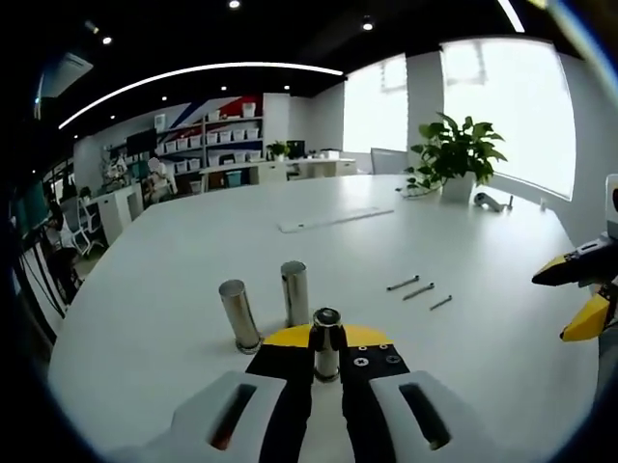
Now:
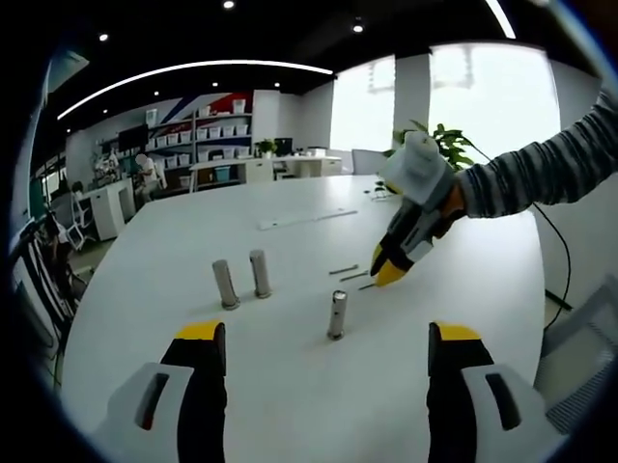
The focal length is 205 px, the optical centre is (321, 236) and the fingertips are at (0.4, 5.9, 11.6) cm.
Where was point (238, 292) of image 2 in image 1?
[261, 325]
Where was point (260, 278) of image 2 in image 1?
[295, 304]
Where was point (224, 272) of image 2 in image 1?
[240, 299]
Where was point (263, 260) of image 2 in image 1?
[301, 280]
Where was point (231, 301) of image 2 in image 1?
[250, 341]
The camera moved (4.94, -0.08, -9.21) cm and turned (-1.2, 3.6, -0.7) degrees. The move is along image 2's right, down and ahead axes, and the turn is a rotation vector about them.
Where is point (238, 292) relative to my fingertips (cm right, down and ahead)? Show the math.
Same point in image 1: (261, 325)
Lens distortion: small
Corrected for the turn = (261, 325) rotated by (1.2, -3.6, 0.7) degrees = (246, 321)
Parallax in y = 321 - 292 = 29 px
Pixels from centre = 321 - 236 = 85 px
Depth = (focal length * move down - pixels from centre * move ahead) / parallax = (205 * (-0.08) - 85 * (-9.21)) / 29 = (-16.4 - (-782.85)) / 29 = 766.45 / 29 = 26.4 cm
Right of the camera: about -11.7 cm
Down from the camera: about 8.0 cm
Offset = (right, down, depth) - fingertips = (-11.7, 8.0, 26.4) - (0.4, 5.9, 11.6) = (-12.1, 2.1, 14.8) cm
Between the fingers? no
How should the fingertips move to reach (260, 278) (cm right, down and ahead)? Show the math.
Same point in image 1: (295, 304)
Lens distortion: too large to triangulate
Depth: about 25.2 cm
Right of the camera: about -8.0 cm
Down from the camera: about 5.4 cm
Offset = (right, down, depth) - fingertips = (-8.0, 5.4, 25.2) - (0.4, 5.9, 11.6) = (-8.4, -0.5, 13.6) cm
Between the fingers? no
